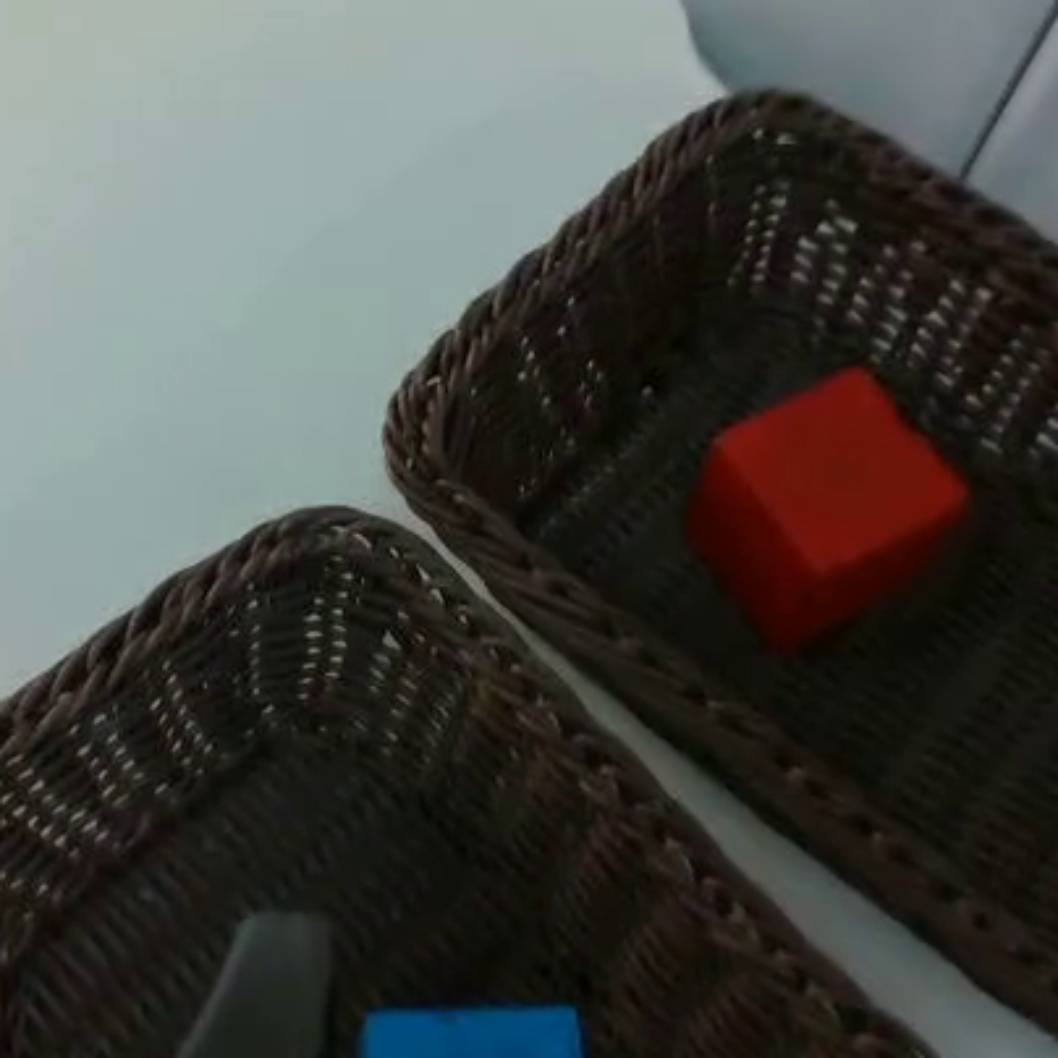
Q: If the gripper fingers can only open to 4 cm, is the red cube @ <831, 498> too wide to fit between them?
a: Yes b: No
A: a
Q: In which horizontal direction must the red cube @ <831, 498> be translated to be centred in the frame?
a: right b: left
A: b
